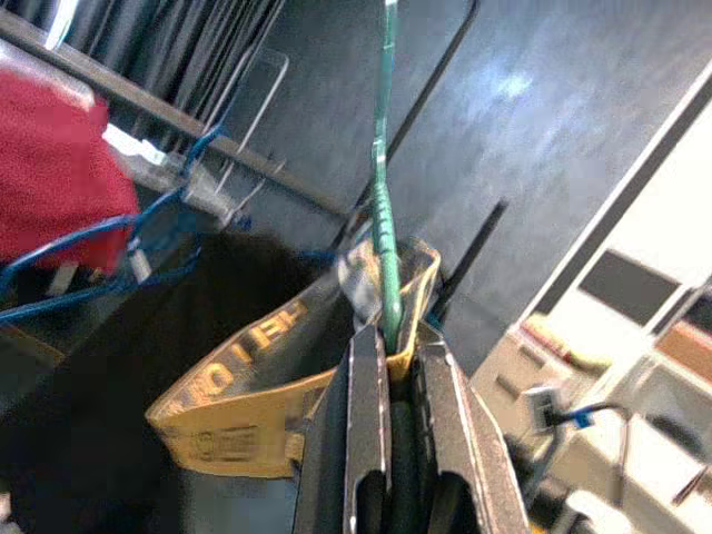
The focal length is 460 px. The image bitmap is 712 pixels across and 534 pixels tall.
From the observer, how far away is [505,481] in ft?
0.215

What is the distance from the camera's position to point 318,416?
7.7cm

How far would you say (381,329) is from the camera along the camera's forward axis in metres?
0.098

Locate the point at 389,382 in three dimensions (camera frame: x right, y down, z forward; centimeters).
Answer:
(0.5, 2.2, 8.6)

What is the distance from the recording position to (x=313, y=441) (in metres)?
0.073

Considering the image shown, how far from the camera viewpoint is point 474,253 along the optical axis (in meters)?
0.499

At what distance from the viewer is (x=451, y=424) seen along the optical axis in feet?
0.233

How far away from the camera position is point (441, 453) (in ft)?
0.221

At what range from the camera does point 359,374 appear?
0.269 ft

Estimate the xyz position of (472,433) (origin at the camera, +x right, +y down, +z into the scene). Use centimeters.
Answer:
(1.7, 2.6, 7.1)

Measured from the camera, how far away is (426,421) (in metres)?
0.073
